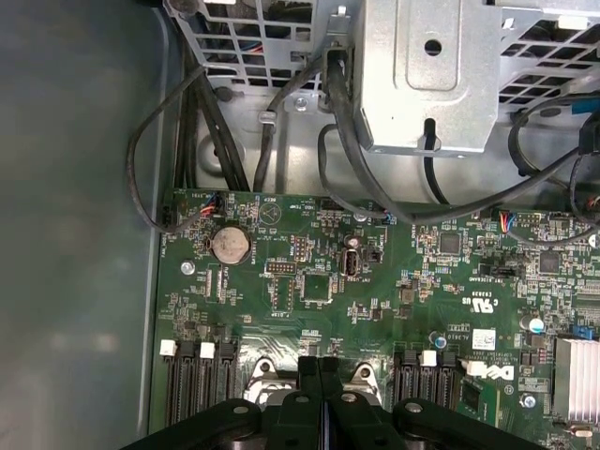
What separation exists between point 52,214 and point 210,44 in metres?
0.104

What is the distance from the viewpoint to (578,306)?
0.209 metres

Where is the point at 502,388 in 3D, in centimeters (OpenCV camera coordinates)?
(11.5, 9.0, 20.8)

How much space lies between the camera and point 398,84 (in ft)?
0.419

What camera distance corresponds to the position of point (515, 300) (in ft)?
0.686

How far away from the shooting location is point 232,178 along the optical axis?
0.719 feet

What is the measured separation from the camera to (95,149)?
0.464 ft

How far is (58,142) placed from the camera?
0.120 metres

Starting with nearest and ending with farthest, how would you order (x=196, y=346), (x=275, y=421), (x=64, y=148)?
(x=275, y=421)
(x=64, y=148)
(x=196, y=346)

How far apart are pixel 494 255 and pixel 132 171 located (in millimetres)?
195

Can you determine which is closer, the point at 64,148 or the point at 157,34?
the point at 64,148

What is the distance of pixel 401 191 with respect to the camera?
0.735ft

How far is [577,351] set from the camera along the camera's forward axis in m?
0.200

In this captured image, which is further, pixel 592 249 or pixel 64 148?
pixel 592 249

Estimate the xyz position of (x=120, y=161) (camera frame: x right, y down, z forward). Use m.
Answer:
(-0.078, -0.030, 0.162)

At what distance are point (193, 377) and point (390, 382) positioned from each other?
109 millimetres

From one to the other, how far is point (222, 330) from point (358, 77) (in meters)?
0.147

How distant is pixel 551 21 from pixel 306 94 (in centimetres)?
12.2

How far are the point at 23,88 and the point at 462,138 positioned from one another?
13.7 cm

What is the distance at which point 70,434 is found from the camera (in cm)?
13.6

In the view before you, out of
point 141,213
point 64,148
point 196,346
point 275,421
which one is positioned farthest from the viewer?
point 196,346

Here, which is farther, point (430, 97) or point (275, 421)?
point (430, 97)

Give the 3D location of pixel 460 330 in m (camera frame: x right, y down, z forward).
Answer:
(0.092, 0.057, 0.208)
